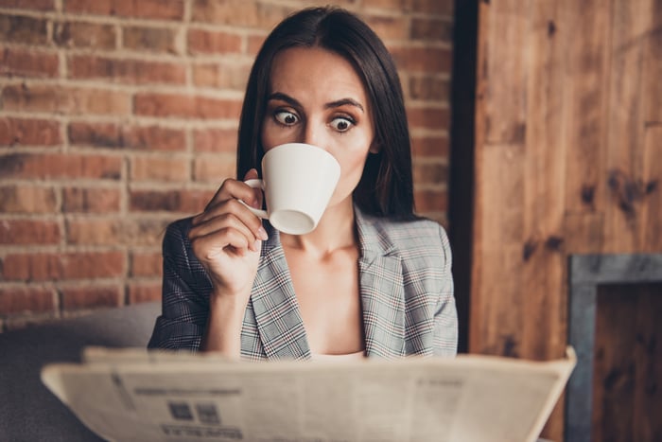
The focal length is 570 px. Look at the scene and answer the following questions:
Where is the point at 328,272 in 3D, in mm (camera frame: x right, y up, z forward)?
(-5, -106, 1177)

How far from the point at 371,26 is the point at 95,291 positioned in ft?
3.58

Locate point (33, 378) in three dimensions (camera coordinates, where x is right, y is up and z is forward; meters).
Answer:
(-0.50, -0.26, 0.95)

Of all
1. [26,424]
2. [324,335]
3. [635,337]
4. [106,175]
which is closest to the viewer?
[26,424]

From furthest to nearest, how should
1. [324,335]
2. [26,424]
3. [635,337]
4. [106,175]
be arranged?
[635,337]
[106,175]
[324,335]
[26,424]

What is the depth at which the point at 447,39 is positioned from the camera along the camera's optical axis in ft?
5.77

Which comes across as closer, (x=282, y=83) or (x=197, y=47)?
(x=282, y=83)

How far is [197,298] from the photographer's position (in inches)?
40.1

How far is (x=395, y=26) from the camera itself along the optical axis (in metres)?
1.71

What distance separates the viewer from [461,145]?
1.72 metres

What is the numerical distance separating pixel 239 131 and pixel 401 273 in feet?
1.47

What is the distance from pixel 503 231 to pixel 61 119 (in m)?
1.26

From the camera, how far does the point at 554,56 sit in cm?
164

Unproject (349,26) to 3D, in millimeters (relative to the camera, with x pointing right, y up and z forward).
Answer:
(35, 370, 1075)

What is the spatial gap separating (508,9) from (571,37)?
0.71 ft

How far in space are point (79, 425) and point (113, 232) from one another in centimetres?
67

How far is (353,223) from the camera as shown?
127 cm

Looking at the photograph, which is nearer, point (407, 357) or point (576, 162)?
point (407, 357)

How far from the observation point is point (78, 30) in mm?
1463

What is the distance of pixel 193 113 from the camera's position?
156 cm

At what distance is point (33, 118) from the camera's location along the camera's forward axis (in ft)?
4.76

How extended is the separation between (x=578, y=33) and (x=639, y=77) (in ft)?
0.78

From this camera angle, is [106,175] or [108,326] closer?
[108,326]
